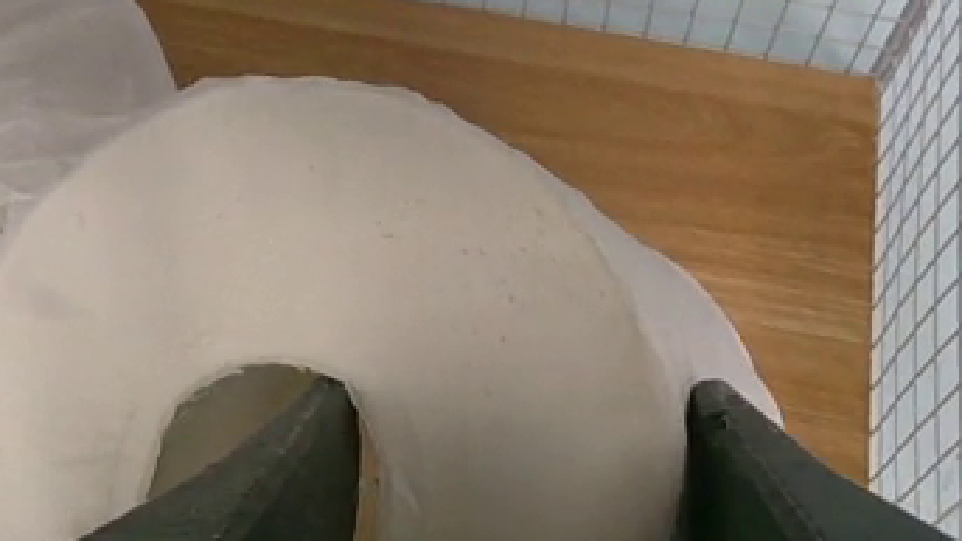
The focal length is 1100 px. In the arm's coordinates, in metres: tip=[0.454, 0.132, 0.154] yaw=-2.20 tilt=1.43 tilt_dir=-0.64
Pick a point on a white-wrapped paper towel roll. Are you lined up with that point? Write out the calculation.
White-wrapped paper towel roll: pixel (332, 228)
Going straight down, the gripper lands at: (520, 408)
Gap right in the picture ≈ -0.023 m
Gap up in the picture ≈ 0.012 m
Picture right, in the arm's axes = (cos(yaw), sin(yaw)) = (cos(-2.20), sin(-2.20)) = (-0.589, -0.808)
Picture up, in the arm's axes = (-sin(yaw), cos(yaw)) = (0.808, -0.589)
Move = gap right × picture right + gap up × picture up = -0.023 × (-0.589, -0.808) + 0.012 × (0.808, -0.589) = (0.023, 0.012) m
New position = tip + move = (0.454, 0.132) + (0.023, 0.012) = (0.477, 0.144) m
Length of the move = √(0.023² + 0.012²) = 0.026 m
Lined up (within 0.02 m)? 0.026 ≥ 0.02, so no
